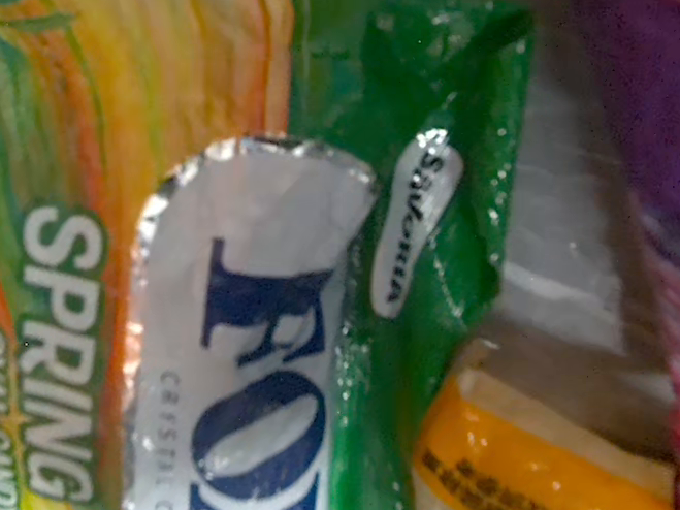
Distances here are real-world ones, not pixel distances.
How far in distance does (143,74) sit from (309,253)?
2.8 centimetres

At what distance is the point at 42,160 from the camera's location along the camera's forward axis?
8.3 cm

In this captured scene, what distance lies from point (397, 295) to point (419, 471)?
32mm

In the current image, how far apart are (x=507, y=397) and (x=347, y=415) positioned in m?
0.02

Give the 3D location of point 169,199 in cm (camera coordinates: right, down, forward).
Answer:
(-2.1, -0.7, 8.1)

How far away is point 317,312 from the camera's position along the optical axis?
0.294 feet

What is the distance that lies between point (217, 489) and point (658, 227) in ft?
0.21

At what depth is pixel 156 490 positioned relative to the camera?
10.0cm

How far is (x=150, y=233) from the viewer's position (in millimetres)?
83

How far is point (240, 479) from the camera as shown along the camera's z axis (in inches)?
3.93

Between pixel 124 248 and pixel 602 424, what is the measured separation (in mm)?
81

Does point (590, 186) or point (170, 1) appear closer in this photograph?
point (170, 1)

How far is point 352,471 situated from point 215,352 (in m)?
0.03

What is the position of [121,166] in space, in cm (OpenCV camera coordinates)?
(-2.7, -1.0, 8.1)

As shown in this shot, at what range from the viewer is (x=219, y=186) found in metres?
0.08

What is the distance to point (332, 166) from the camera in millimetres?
81

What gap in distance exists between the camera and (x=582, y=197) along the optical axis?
0.332 ft

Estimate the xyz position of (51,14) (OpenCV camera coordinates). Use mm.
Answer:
(-36, -28, 80)

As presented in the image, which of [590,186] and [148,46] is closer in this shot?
[148,46]

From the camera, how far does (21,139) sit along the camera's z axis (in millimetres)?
82
